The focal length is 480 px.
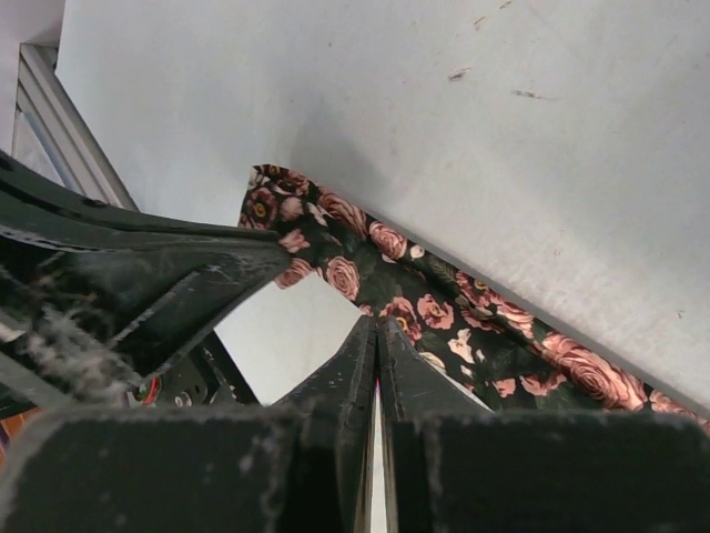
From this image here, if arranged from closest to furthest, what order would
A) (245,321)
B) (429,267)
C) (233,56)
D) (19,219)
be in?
(19,219) < (429,267) < (233,56) < (245,321)

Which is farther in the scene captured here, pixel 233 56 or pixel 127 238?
pixel 233 56

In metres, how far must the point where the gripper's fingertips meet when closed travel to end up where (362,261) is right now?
0.09

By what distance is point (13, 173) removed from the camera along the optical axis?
185mm

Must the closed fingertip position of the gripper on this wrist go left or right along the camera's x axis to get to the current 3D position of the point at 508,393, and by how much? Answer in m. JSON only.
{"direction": "right", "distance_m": 0.055}

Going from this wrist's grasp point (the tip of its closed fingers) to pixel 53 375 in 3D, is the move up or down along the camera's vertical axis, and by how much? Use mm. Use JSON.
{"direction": "down", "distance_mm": 22}

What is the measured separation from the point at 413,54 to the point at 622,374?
15.3cm

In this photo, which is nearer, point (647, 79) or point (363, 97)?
point (647, 79)

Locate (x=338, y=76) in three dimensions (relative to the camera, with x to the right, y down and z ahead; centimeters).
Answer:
(-0.8, -9.3, 23.3)

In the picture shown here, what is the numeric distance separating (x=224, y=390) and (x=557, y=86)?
0.980 feet

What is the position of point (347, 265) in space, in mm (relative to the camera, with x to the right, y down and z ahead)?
(-3, 0, 238)

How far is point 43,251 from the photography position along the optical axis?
0.570 feet

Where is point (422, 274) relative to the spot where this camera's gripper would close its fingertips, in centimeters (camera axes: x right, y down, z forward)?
(2.4, -1.4, 6.8)

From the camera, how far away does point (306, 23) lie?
24.1 cm

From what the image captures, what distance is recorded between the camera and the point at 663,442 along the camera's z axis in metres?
0.03

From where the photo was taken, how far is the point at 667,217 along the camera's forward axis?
0.15 m

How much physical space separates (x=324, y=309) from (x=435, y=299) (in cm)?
8.2

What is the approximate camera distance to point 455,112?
19.6 centimetres

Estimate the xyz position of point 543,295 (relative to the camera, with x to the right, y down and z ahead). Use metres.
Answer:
(0.075, 0.012, 0.186)

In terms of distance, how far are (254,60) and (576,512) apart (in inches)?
11.20

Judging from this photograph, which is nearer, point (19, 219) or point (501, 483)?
point (501, 483)

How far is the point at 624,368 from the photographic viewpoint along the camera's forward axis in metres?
0.17

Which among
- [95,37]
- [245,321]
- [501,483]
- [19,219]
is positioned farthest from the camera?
[95,37]

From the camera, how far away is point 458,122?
0.20 m

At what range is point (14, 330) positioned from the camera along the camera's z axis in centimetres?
16.9

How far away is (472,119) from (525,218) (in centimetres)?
4.6

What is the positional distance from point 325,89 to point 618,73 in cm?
13.6
